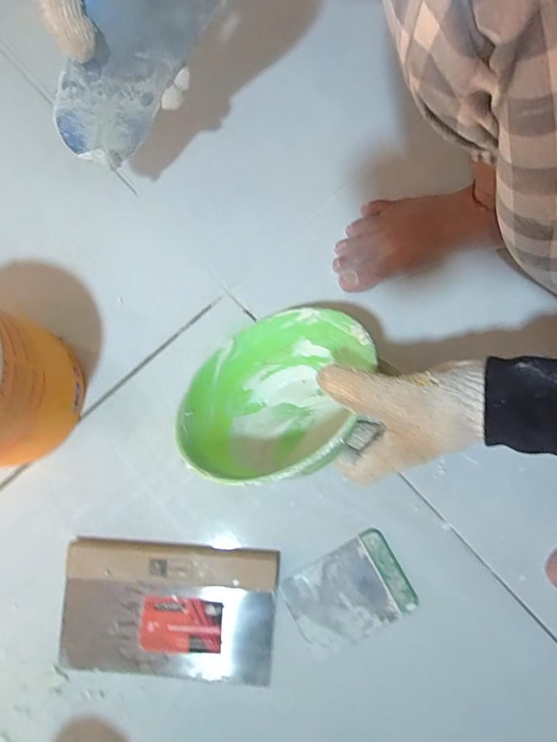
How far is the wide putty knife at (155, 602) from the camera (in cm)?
40.6
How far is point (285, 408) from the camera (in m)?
0.326
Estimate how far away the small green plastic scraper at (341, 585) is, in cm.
41.2
